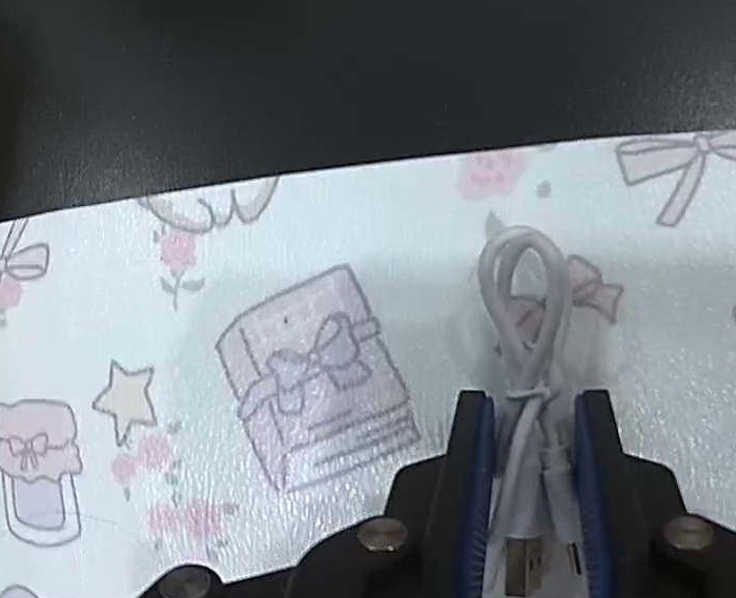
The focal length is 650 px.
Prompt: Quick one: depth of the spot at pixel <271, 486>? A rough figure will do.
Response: 13 centimeters

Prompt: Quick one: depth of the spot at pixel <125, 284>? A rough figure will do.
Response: 15 centimeters

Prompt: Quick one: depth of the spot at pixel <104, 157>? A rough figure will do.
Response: 16 centimeters

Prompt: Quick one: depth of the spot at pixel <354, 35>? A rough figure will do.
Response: 15 centimeters

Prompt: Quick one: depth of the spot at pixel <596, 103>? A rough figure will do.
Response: 14 centimeters

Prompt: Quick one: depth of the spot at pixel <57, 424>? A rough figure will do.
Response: 15 centimeters

